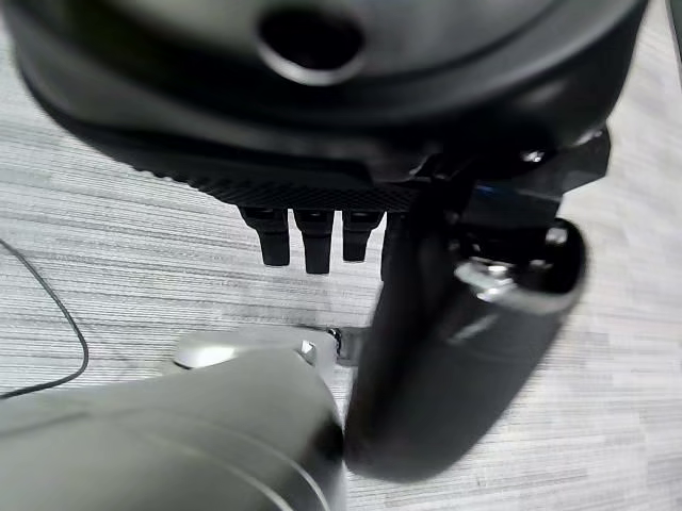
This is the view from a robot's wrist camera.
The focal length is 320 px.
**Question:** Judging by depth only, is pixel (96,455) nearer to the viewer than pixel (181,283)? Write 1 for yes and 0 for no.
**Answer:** 1

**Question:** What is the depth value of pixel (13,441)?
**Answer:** I'd estimate 7.7 cm.

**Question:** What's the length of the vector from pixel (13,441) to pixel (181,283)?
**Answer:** I'd say 52.4 cm.

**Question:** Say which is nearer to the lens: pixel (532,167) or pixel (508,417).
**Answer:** Pixel (532,167) is the nearer one.

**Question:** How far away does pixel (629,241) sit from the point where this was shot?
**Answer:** Pixel (629,241) sits about 96.0 cm away.

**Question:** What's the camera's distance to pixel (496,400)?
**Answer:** Estimated at 6.8 cm.

